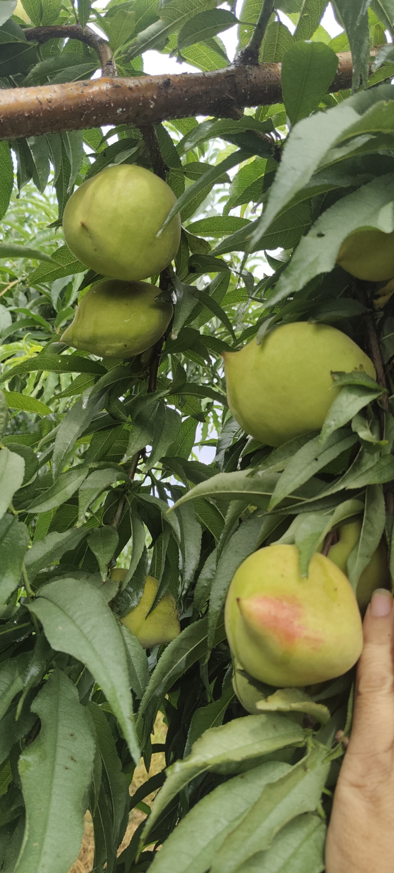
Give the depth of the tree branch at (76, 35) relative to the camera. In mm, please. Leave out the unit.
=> 631
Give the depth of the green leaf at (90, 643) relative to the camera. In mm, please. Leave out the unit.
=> 447
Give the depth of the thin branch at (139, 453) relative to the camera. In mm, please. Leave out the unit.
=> 653
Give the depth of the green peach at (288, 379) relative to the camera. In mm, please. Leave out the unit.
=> 462
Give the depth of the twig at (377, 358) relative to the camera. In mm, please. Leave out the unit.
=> 505
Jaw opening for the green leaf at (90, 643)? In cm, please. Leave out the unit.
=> 3.5
